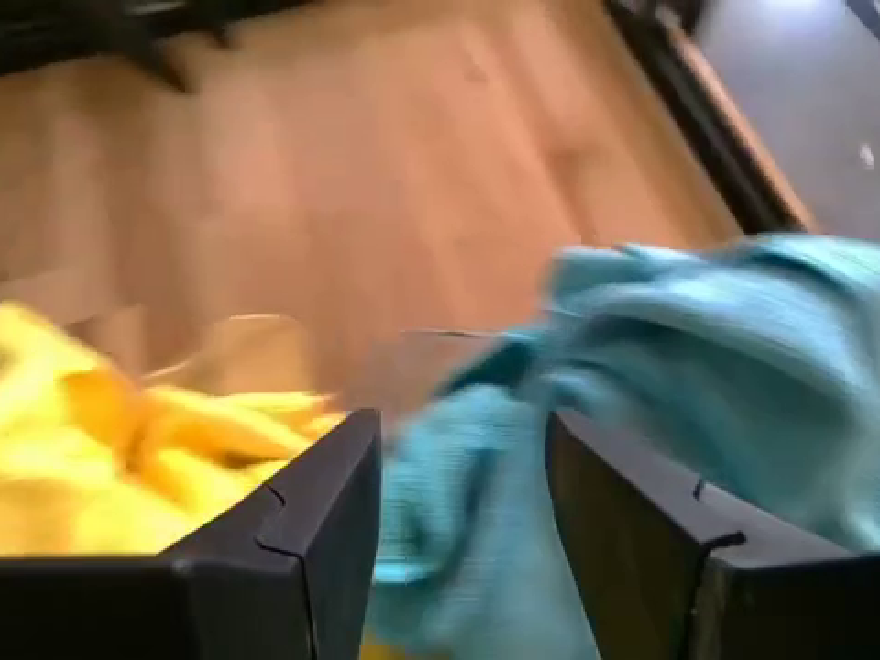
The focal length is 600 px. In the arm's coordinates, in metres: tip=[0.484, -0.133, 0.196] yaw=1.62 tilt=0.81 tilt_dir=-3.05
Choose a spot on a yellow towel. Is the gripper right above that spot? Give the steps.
Yellow towel: pixel (32, 459)
Going straight down, the gripper lands at: (463, 505)
Gap right in the image ≈ -0.132 m
Gap up in the image ≈ 0.014 m
Image right, in the arm's axes = (cos(yaw), sin(yaw)) = (cos(1.62), sin(1.62)) = (-0.049, 0.999)
Image up, in the arm's axes = (-sin(yaw), cos(yaw)) = (-0.999, -0.049)
Move = gap right × image right + gap up × image up = -0.132 × (-0.049, 0.999) + 0.014 × (-0.999, -0.049) = (-0.008, -0.133) m
New position = tip + move = (0.484, -0.133) + (-0.008, -0.133) = (0.476, -0.266) m
Length of the move = √((-0.008)² + (-0.133)²) = 0.133 m
Lined up (within 0.02 m)? 0.133 ≥ 0.02, so no
